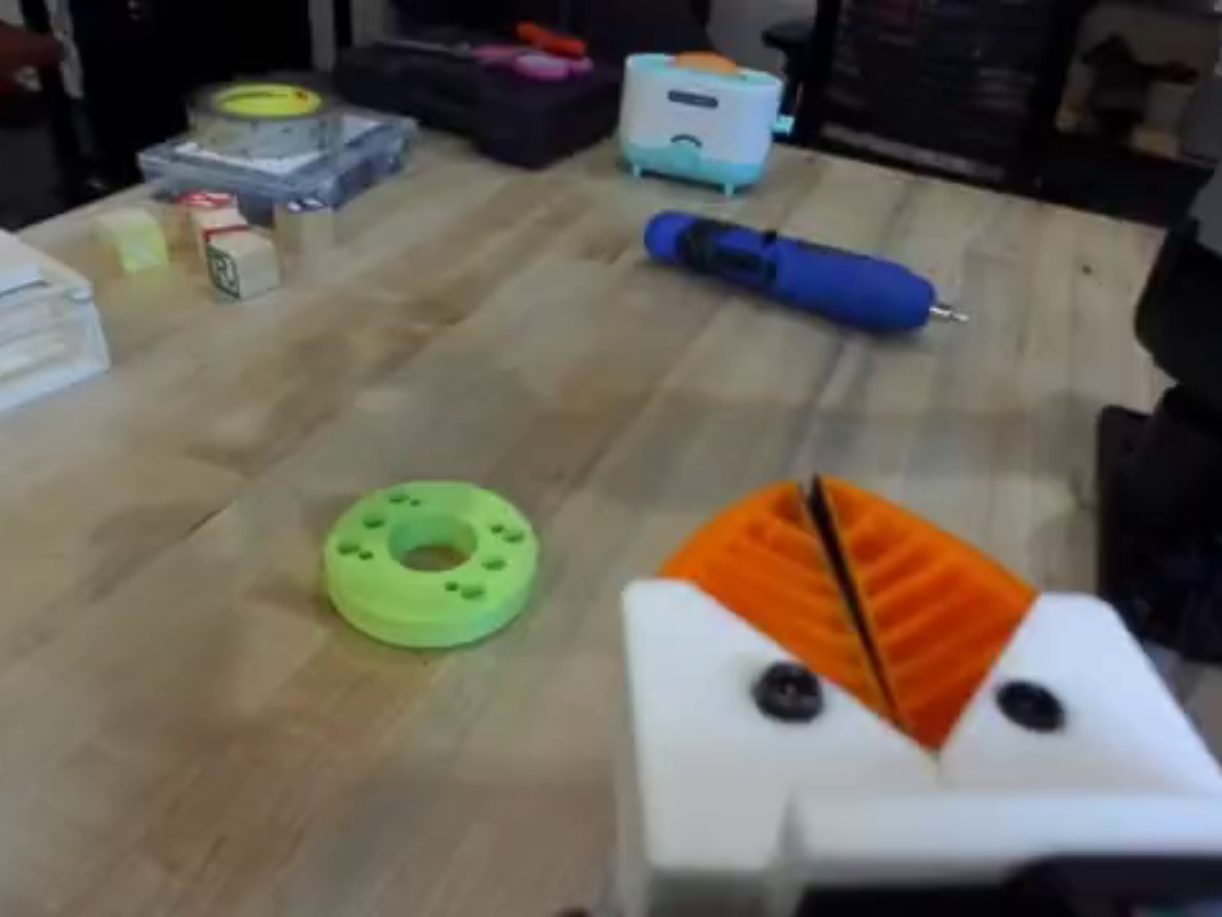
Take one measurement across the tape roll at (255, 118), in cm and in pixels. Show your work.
Real size: about 9.6 cm
Edge pixels: (192, 119), (327, 119)
Size in pixels = 327 - 192 = 135 px
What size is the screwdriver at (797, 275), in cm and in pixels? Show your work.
Real size: about 23.2 cm
Edge pixels: (644, 237), (965, 317)
Size in pixels = sqrt((965 - 644)^2 + (317 - 237)^2) = 331 px
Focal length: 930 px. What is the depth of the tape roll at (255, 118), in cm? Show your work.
Depth = focal length * real size / size in pixels = 930 * 9.6 / 135 = 66.1 cm
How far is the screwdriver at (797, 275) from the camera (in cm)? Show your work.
Depth = focal length * real size / size in pixels = 930 * 23.2 / 331 = 65.2 cm
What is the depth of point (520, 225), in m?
0.717
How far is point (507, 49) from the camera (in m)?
0.851
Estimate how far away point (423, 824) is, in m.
0.308
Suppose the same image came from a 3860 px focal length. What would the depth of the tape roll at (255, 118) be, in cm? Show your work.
Depth = focal length * real size / size in pixels = 3860 * 9.6 / 135 = 274.5 cm
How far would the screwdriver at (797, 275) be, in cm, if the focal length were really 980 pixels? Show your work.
Depth = focal length * real size / size in pixels = 980 * 23.2 / 331 = 68.7 cm
